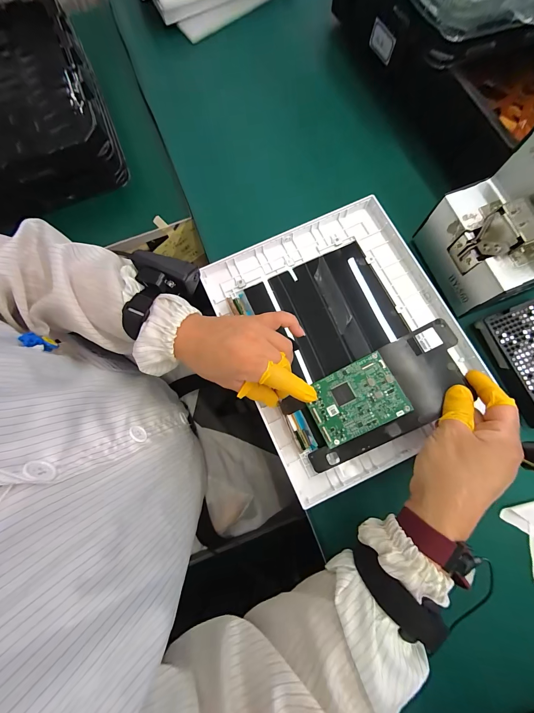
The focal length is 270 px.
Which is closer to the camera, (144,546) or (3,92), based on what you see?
(144,546)

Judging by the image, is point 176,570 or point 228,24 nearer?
point 176,570

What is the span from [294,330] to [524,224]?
0.24 metres

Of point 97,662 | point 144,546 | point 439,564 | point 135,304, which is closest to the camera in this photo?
point 97,662

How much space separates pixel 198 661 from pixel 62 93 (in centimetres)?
72.9

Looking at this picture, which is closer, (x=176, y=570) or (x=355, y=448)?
(x=176, y=570)

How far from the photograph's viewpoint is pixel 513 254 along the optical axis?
275 millimetres

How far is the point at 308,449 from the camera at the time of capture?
0.31 m

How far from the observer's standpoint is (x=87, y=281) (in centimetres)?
28.8

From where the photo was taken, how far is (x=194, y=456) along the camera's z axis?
369 mm

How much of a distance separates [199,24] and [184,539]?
2.640 feet

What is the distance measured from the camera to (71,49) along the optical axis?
40.8 centimetres

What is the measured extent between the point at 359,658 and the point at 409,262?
15.03 inches

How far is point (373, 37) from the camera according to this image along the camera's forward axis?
0.41 meters

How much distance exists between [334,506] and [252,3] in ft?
2.79

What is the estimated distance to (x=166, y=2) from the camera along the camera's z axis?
1.551 ft

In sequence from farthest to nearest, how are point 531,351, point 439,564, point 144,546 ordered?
point 531,351
point 144,546
point 439,564

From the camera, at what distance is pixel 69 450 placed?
21.4cm

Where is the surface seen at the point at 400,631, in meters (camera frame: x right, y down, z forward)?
(0.099, 0.203, 0.202)

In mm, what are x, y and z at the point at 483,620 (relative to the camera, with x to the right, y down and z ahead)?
(290, 352, 366)

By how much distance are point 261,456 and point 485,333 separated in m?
0.38

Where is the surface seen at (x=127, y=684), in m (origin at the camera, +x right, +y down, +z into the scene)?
(-0.087, 0.204, 0.170)

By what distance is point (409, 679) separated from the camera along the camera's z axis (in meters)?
0.19
